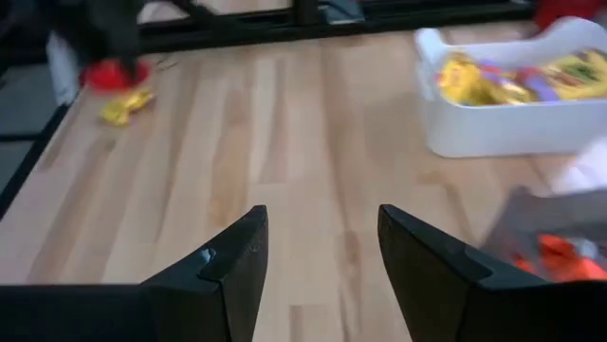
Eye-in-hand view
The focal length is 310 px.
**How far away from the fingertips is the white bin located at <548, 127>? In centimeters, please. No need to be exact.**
30 cm

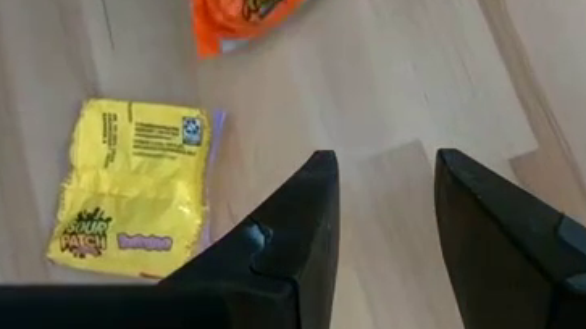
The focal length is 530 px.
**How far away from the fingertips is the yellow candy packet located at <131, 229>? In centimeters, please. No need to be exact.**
16 cm

